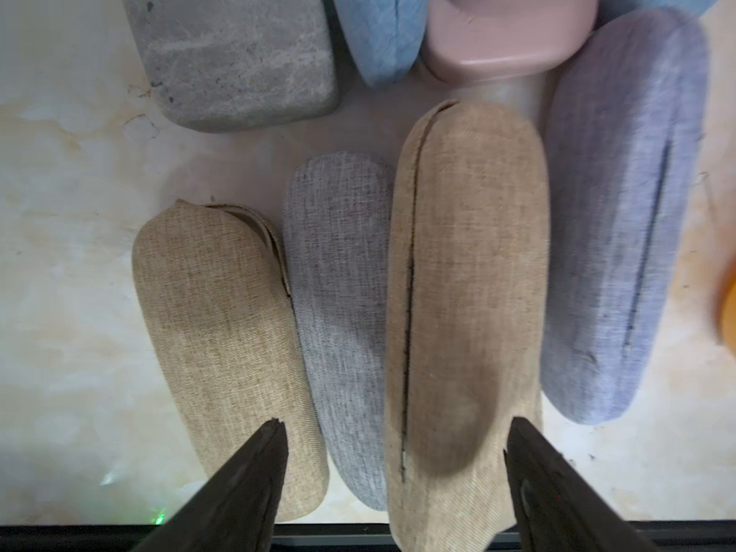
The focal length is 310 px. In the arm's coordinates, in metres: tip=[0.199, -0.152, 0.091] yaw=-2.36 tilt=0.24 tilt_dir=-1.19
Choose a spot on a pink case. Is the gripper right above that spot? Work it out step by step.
Pink case: pixel (487, 39)
Going straight down, the gripper lands at: (388, 427)
Offset right in the picture ≈ 0.040 m
Offset up in the picture ≈ 0.120 m
Picture right, in the arm's axes = (cos(yaw), sin(yaw)) = (cos(-2.36), sin(-2.36)) = (-0.710, -0.704)
Picture up, in the arm's axes = (-sin(yaw), cos(yaw)) = (0.704, -0.710)
Move = offset right × picture right + offset up × picture up = 0.040 × (-0.710, -0.704) + 0.120 × (0.704, -0.710) = (0.056, -0.113) m
Target = tip + move = (0.199, -0.152) + (0.056, -0.113) = (0.255, -0.265) m
Distance to move = √(0.056² + (-0.113)²) = 0.126 m
Lined up (within 0.02 m)? 0.126 ≥ 0.02, so no
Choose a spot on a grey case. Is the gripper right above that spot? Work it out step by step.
Grey case: pixel (236, 58)
Going straight down, the gripper lands at: (388, 427)
Offset right in the picture ≈ -0.048 m
Offset up in the picture ≈ 0.111 m
Picture right, in the arm's axes = (cos(yaw), sin(yaw)) = (cos(-2.36), sin(-2.36)) = (-0.710, -0.704)
Picture up, in the arm's axes = (-sin(yaw), cos(yaw)) = (0.704, -0.710)
Move = offset right × picture right + offset up × picture up = -0.048 × (-0.710, -0.704) + 0.111 × (0.704, -0.710) = (0.112, -0.045) m
Target = tip + move = (0.199, -0.152) + (0.112, -0.045) = (0.311, -0.197) m
Distance to move = √(0.112² + (-0.045)²) = 0.121 m
Lined up (within 0.02 m)? 0.121 ≥ 0.02, so no
